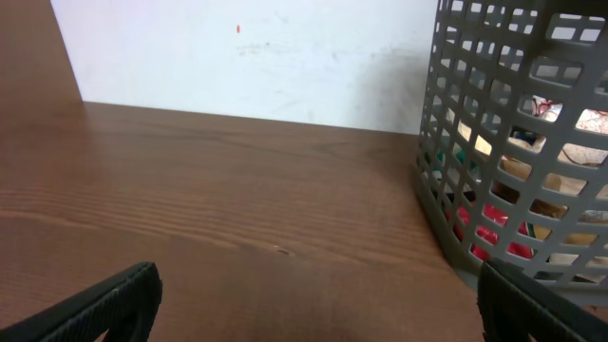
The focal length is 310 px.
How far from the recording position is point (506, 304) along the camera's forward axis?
0.069m

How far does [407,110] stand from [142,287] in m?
0.575

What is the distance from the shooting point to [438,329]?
0.858 feet

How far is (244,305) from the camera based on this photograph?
0.269m

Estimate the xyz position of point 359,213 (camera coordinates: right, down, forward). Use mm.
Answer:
(67, 53, 389)

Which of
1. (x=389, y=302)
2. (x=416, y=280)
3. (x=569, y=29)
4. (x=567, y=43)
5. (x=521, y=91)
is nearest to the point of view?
(x=567, y=43)

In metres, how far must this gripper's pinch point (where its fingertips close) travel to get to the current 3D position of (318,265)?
0.226

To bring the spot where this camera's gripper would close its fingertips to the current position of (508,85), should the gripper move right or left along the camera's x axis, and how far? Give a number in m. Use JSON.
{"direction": "right", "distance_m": 0.138}

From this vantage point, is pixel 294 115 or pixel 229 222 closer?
pixel 229 222

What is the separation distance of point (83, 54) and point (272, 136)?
1.359ft

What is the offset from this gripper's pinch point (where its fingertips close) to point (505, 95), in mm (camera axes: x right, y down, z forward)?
(143, -88, 123)

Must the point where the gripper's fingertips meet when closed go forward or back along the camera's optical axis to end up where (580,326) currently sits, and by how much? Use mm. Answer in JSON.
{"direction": "back", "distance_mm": 37}

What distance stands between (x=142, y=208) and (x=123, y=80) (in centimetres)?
37.9

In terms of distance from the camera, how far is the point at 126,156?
46.9cm

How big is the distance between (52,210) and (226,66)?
362 millimetres

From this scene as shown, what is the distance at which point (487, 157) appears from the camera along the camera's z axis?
0.803 feet

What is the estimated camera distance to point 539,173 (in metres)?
0.215

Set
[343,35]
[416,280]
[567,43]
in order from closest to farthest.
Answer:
[567,43] → [416,280] → [343,35]

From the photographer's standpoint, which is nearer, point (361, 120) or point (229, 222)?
point (229, 222)

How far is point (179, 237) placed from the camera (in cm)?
33.4

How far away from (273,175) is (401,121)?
0.956 ft

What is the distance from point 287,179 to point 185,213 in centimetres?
14.6

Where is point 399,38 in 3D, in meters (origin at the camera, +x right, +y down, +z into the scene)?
(0.157, -0.225, 0.519)

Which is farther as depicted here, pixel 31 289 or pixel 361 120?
pixel 361 120

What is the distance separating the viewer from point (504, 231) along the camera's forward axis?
25.2cm

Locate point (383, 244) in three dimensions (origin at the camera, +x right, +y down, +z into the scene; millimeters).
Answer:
(85, 82, 344)

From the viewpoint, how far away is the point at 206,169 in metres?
0.452
